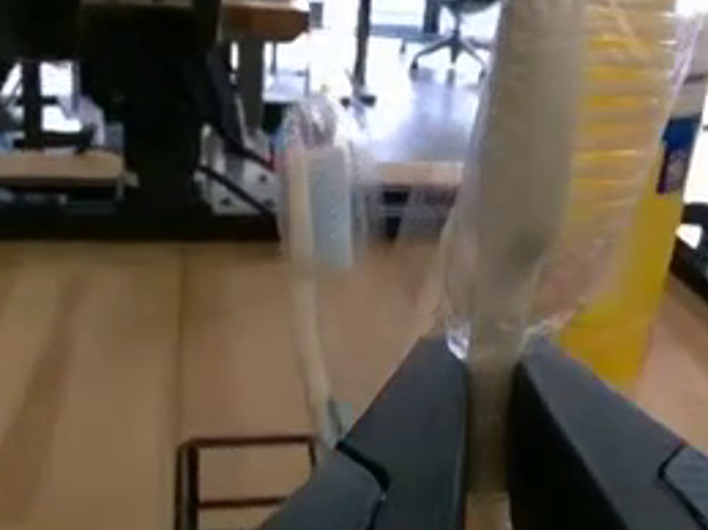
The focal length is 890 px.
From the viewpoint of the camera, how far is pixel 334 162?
0.211 meters

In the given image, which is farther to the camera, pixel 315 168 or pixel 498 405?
pixel 315 168

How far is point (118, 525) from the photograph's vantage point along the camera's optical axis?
0.369 m

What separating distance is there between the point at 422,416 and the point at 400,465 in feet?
0.034

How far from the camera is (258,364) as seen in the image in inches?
19.12

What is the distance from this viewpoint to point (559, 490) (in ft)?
0.257

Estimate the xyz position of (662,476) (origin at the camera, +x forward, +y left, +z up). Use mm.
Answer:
(69, -24, -17)

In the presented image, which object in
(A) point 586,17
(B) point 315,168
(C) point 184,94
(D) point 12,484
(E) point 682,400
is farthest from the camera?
(C) point 184,94

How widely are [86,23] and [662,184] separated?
27.4 cm

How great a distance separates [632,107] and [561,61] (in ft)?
0.042

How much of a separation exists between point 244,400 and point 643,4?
380mm

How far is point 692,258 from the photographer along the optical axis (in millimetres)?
629

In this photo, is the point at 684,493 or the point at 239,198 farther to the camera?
the point at 239,198

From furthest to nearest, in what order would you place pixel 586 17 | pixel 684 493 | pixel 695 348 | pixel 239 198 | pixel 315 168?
pixel 239 198 → pixel 695 348 → pixel 315 168 → pixel 586 17 → pixel 684 493

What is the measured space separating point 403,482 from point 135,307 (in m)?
0.483

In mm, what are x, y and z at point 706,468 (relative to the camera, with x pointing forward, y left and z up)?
(70, -28, -16)

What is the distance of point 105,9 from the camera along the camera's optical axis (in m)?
0.388

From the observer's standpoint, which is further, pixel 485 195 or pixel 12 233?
pixel 12 233

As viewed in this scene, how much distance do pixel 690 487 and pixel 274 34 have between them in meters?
1.523

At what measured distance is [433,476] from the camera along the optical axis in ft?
0.229

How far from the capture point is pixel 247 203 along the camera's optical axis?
632 mm

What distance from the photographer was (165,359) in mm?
485

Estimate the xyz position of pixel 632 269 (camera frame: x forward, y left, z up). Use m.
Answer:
(0.436, -0.139, -0.002)
